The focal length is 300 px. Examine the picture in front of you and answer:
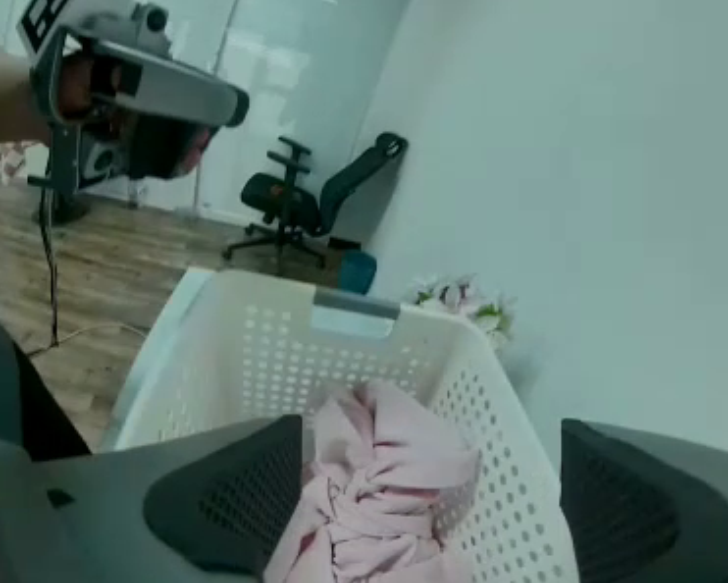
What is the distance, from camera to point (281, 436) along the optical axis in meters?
0.076

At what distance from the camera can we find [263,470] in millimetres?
67

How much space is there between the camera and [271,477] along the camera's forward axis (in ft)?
0.231

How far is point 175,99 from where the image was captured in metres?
0.148

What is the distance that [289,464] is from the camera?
0.264 ft

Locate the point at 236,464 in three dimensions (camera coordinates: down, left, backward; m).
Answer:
(0.035, 0.027, -0.056)

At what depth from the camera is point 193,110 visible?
15.8 centimetres

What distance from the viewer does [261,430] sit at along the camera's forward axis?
7.2cm

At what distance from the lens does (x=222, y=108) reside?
0.165m
